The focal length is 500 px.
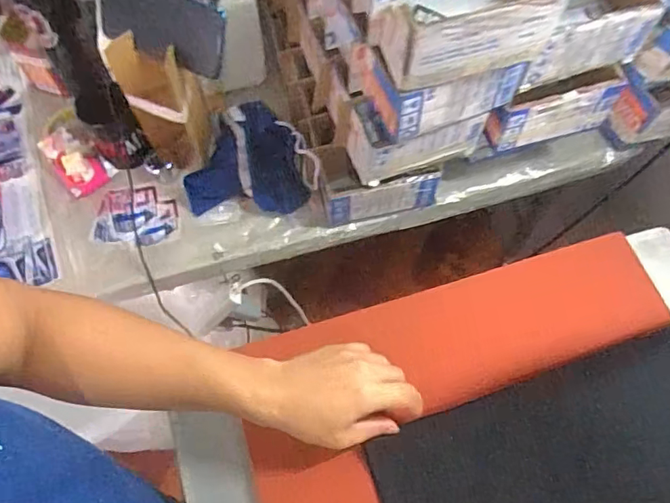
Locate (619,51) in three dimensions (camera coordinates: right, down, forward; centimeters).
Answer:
(33.4, -23.0, 63.9)

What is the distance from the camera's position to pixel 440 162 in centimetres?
69.6

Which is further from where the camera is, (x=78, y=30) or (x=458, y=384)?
(x=78, y=30)

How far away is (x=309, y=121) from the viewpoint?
0.74 m

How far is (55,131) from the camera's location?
2.617ft

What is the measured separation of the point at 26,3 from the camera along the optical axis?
691 millimetres

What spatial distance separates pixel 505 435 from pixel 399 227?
36.1 centimetres

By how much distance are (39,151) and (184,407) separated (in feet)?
1.89

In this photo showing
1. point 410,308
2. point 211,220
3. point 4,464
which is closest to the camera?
point 4,464

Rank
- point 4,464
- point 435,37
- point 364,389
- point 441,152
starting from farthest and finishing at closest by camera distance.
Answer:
point 441,152, point 435,37, point 364,389, point 4,464

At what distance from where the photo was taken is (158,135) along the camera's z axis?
2.804 feet

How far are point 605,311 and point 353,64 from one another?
1.291 feet

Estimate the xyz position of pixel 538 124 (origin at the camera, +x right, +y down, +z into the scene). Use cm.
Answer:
(25.8, -15.6, 67.3)

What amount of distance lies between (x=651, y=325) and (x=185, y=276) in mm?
590

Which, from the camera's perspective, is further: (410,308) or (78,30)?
(78,30)

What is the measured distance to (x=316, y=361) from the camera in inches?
17.03

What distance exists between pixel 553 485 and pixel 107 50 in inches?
28.71

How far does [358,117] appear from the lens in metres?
0.63

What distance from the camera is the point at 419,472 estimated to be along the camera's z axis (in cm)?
51.2

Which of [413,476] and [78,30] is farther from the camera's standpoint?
[78,30]

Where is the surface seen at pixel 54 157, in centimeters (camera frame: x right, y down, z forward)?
(-43.4, -14.1, 78.9)

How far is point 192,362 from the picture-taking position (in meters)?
0.40

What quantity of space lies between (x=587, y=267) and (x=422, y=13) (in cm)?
31.2
